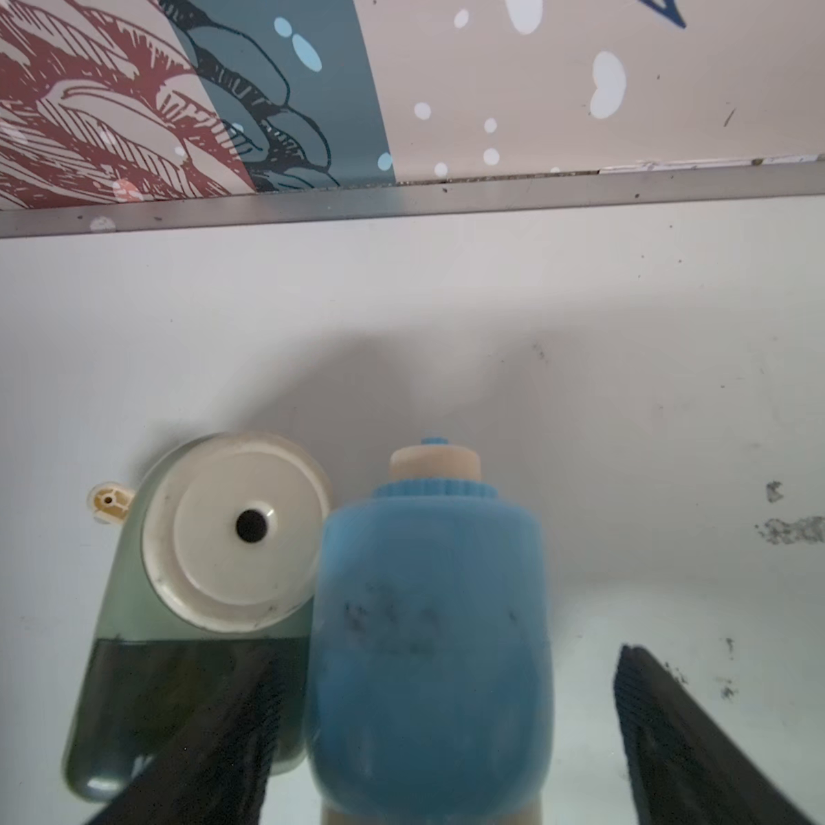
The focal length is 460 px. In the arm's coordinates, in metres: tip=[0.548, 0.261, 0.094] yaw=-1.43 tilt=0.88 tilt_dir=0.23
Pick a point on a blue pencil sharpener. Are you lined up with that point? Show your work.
Blue pencil sharpener: at (430, 643)
Spot straight below the gripper: (452, 672)
Offset right in the picture ~ -0.003 m
Offset up in the picture ~ 0.006 m
Picture right, in the arm's axes = (cos(yaw), sin(yaw)) = (cos(-1.43), sin(-1.43)) = (0.140, -0.990)
Picture up, in the arm's axes = (-sin(yaw), cos(yaw)) = (0.990, 0.140)
Move = offset right * picture right + offset up * picture up = -0.003 * (0.140, -0.990) + 0.006 * (0.990, 0.140) = (0.006, 0.004) m
Goal = tip + move = (0.548, 0.261) + (0.006, 0.004) = (0.554, 0.265) m
Length of the move = sqrt(0.006**2 + 0.004**2) = 0.007 m
Lined up (within 0.02 m)? 0.007 < 0.02, so yes
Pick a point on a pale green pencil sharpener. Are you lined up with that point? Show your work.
Pale green pencil sharpener: at (126, 607)
Spot straight below the gripper: (452, 672)
Offset right in the picture ~ -0.079 m
Offset up in the picture ~ 0.011 m
Picture right, in the arm's axes = (cos(yaw), sin(yaw)) = (cos(-1.43), sin(-1.43)) = (0.140, -0.990)
Picture up, in the arm's axes = (-sin(yaw), cos(yaw)) = (0.990, 0.140)
Move = offset right * picture right + offset up * picture up = -0.079 * (0.140, -0.990) + 0.011 * (0.990, 0.140) = (0.000, 0.080) m
Goal = tip + move = (0.548, 0.261) + (0.000, 0.080) = (0.548, 0.341) m
Length of the move = sqrt(0.000**2 + 0.080**2) = 0.080 m
Lined up (within 0.02 m)? 0.080 >= 0.02, so no
